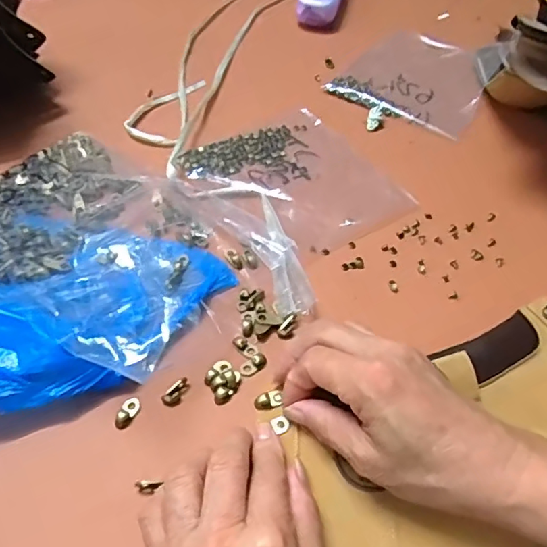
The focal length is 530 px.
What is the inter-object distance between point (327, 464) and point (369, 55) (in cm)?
44.8

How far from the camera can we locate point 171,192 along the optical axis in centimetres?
41.9

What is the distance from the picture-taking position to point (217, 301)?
35.5 centimetres

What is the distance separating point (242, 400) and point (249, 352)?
3.2 cm

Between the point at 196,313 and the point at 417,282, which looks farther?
the point at 417,282

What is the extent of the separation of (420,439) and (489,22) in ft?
1.802

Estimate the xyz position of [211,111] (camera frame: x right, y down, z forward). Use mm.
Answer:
(-58, -151, 495)

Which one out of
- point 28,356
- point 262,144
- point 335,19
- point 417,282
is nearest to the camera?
point 28,356

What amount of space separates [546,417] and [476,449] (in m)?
0.103

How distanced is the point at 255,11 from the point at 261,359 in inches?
18.01

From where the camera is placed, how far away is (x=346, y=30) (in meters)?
0.605

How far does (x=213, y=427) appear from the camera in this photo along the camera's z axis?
30.3cm

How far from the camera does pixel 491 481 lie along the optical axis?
0.232 metres

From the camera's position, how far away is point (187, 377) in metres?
0.316

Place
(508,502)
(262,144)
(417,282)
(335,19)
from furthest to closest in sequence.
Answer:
(335,19) > (262,144) > (417,282) > (508,502)

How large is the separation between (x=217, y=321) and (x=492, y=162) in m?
0.288

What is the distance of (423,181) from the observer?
0.438m

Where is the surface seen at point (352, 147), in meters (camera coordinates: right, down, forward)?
(0.070, -0.112, 0.469)

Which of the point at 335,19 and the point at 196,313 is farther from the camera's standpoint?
the point at 335,19

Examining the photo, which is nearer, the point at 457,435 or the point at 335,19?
the point at 457,435

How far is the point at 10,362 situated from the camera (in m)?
0.282

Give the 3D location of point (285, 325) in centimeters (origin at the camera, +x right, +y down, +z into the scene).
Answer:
(0.8, 3.3, 34.1)

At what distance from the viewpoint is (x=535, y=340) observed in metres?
0.346
